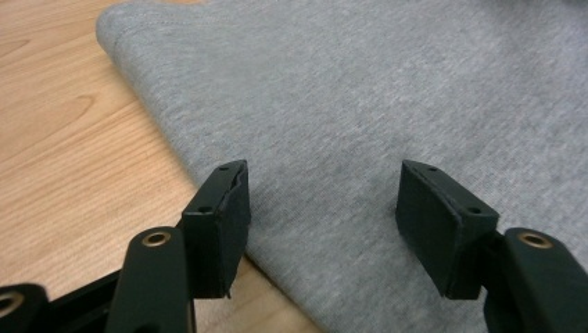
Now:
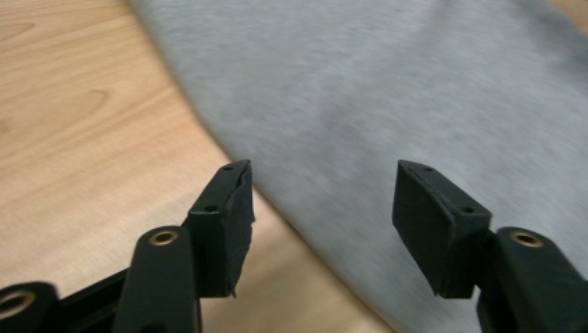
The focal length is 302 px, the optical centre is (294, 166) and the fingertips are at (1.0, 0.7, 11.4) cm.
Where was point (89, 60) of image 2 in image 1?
[79, 67]
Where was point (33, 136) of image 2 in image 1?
[17, 147]
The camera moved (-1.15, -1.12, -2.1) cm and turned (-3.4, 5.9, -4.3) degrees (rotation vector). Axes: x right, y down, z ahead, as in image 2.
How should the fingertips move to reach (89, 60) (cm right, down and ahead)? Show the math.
In image 1: (79, 67)
Lens distortion: small
With the camera's turn undone = (79, 67) rotated by (3.4, -5.9, 4.3) degrees = (32, 18)
Parallax in x = 32 - 89 = -57 px
Pixels from centre = 32 - 294 = -262 px
Depth = (focal length × move right - pixels from centre × move ahead) / parallax = (302 × (-1.15) - (-262) × (-2.1)) / (-57) = (-347.3 - 550.2) / (-57) = -897.5 / (-57) = 15.7 cm
Right of the camera ≈ -10.8 cm
Down from the camera ≈ -5.6 cm
From the fingertips = (right, down, depth) - fingertips = (-10.8, -5.6, 15.7) - (1.0, 0.7, 11.4) = (-11.8, -6.3, 4.3) cm
Would the fingertips close on that exact spot? no
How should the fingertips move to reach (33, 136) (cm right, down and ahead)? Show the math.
In image 1: (17, 147)
Lens distortion: small
With the camera's turn undone = (17, 147) rotated by (3.4, -5.9, 4.3) degrees = (-46, 101)
Parallax in x = -46 - 33 = -79 px
Pixels from centre = -46 - 294 = -340 px
Depth = (focal length × move right - pixels from centre × move ahead) / parallax = (302 × (-1.15) - (-340) × (-2.1)) / (-79) = (-347.3 - 714) / (-79) = -1061.3 / (-79) = 13.4 cm
Right of the camera = (x - centre x) × depth / focal length = (33 - 294) × 13.4 / 302 = -11.6 cm
Down from the camera = (y - centre y) × depth / focal length = (136 - 166) × 13.4 / 302 = -1.3 cm
From the fingertips = (right, down, depth) - fingertips = (-11.6, -1.3, 13.4) - (1.0, 0.7, 11.4) = (-12.6, -2.0, 2.0) cm
Would the fingertips close on that exact spot? no
